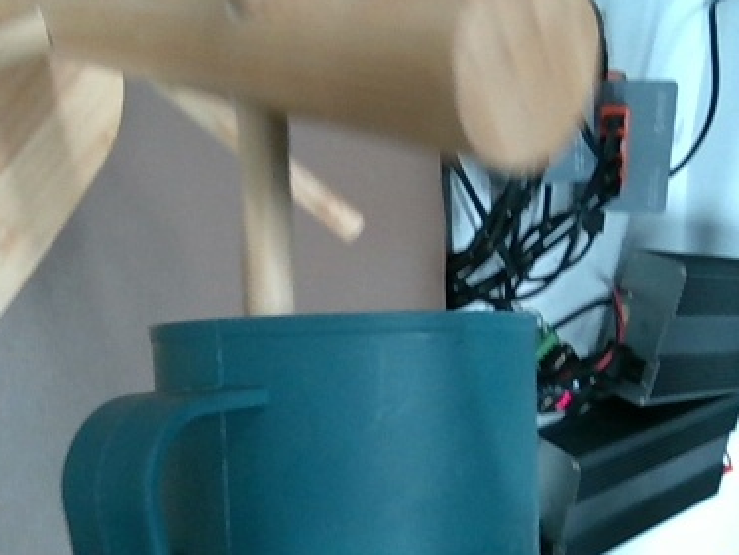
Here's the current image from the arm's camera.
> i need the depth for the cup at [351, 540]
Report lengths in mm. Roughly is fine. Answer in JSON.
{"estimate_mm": 115}
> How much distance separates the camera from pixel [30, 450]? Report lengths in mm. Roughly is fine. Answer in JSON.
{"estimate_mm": 374}
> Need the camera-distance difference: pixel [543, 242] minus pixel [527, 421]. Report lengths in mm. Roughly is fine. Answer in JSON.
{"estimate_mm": 390}
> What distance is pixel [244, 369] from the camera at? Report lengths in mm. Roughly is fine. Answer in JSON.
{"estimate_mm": 118}
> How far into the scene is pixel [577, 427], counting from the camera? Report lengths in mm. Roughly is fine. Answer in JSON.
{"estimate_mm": 617}
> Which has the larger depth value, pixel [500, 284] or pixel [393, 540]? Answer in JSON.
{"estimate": "pixel [500, 284]"}
